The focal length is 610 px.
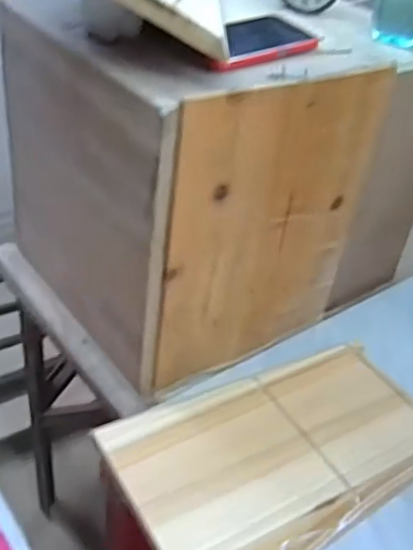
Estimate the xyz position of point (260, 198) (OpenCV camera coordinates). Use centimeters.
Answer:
(5.7, -8.1, 64.1)

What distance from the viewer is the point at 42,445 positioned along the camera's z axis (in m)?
1.201

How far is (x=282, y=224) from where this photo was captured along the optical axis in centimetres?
69.4

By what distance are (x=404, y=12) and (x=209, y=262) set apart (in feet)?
1.268

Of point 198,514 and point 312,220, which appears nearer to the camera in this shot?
point 198,514

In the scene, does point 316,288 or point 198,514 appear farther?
point 316,288

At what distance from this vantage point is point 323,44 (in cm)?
72.1

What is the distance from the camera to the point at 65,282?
82.0 cm

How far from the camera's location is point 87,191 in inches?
26.98

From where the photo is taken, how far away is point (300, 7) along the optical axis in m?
0.812

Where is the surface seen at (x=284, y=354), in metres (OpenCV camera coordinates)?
(0.105, 0.107, 0.823)

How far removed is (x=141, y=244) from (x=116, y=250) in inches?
2.49

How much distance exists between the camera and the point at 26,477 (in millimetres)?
1374

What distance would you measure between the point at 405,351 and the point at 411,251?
0.234 meters

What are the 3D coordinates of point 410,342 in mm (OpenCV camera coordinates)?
(285, 94, 848)

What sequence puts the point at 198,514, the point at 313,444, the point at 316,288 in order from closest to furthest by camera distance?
the point at 198,514 < the point at 313,444 < the point at 316,288

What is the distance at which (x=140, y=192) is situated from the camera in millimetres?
587

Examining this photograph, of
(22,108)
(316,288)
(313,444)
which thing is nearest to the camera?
(313,444)

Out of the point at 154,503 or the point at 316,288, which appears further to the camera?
the point at 316,288

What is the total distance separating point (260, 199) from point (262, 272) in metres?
0.117

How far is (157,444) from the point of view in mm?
650

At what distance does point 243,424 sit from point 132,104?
367 millimetres

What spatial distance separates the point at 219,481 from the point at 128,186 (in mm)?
310
